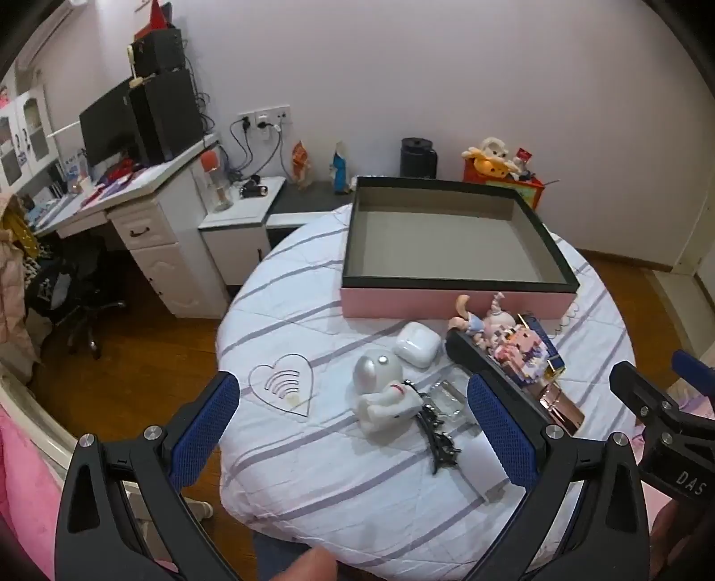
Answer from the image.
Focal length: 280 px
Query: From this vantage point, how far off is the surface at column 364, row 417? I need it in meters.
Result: 0.200m
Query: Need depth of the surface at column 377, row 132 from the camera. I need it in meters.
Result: 1.039m
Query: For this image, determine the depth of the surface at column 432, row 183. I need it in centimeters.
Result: 40.9cm
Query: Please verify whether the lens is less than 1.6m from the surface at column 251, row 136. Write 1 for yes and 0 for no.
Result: 1
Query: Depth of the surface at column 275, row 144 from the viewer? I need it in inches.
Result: 42.5in
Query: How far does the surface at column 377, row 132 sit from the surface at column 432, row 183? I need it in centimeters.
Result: 81.2cm
